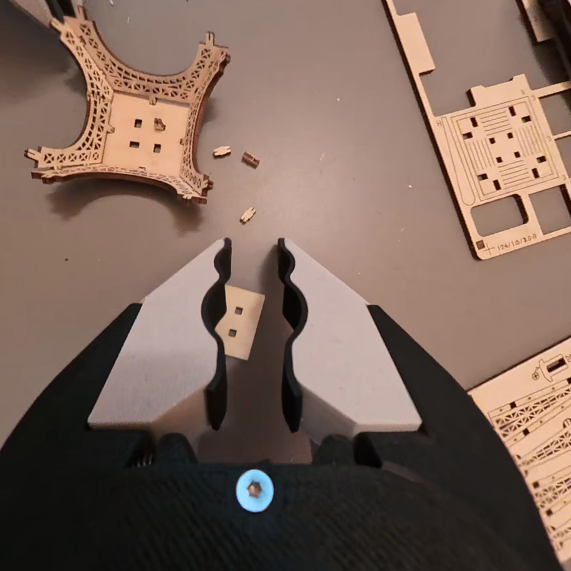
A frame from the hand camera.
Please report the distance between the lens and the spot at (218,348). -> Approx. 8 centimeters.
How far away does the spot at (553,481) sit from the point where this was shot? -> Approx. 18 centimeters.
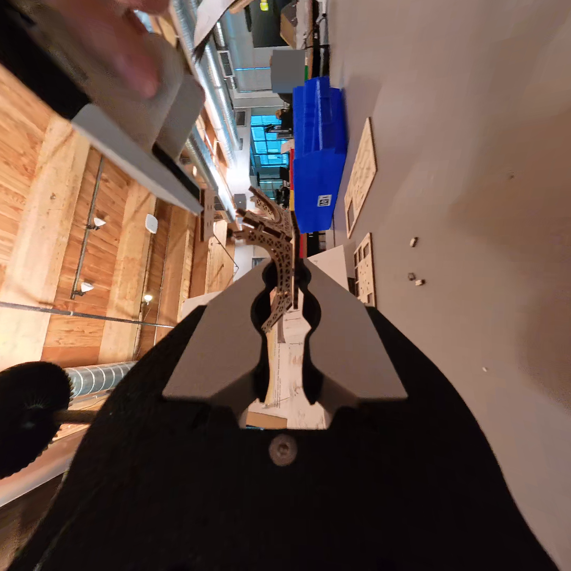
Please report the distance between the lens and the spot at (354,303). -> Approx. 10 centimeters.
How far away does the spot at (62,125) sit from the point where this was shot? -> Approx. 251 centimeters.
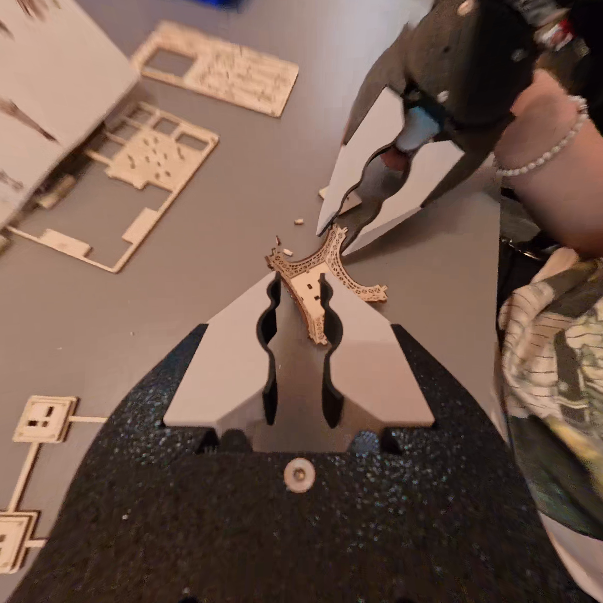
Please report the distance between the lens and the spot at (401,484). -> Approx. 5 centimeters.
How far away does the spot at (525,226) sit from the point where this was shot? -> Approx. 82 centimeters.
